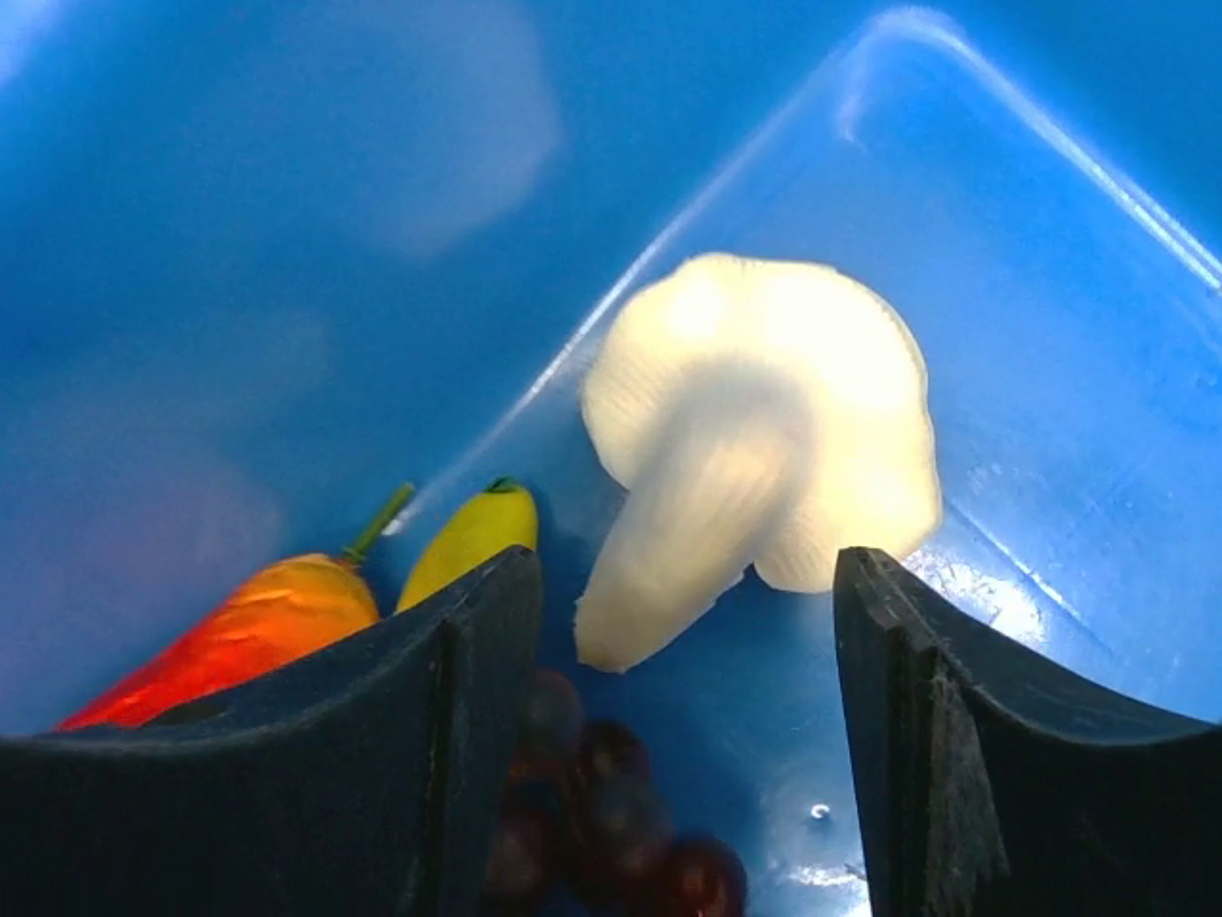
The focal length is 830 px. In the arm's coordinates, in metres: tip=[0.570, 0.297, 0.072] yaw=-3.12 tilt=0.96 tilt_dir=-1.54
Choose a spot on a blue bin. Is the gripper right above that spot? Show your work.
Blue bin: at (298, 218)
Going straight down, the gripper lands at: (685, 561)
Error right in the picture ≈ -0.047 m
Error up in the picture ≈ 0.046 m
Picture right, in the arm's axes = (cos(yaw), sin(yaw)) = (cos(-3.12), sin(-3.12)) = (-1.000, -0.022)
Picture up, in the arm's axes = (-sin(yaw), cos(yaw)) = (0.022, -1.000)
Move = error right * picture right + error up * picture up = -0.047 * (-1.000, -0.022) + 0.046 * (0.022, -1.000) = (0.048, -0.045) m
New position = tip + move = (0.570, 0.297) + (0.048, -0.045) = (0.618, 0.252) m
Distance to move = sqrt(0.048^2 + (-0.045)^2) = 0.066 m
Lined up (within 0.02 m)? 0.066 >= 0.02, so no
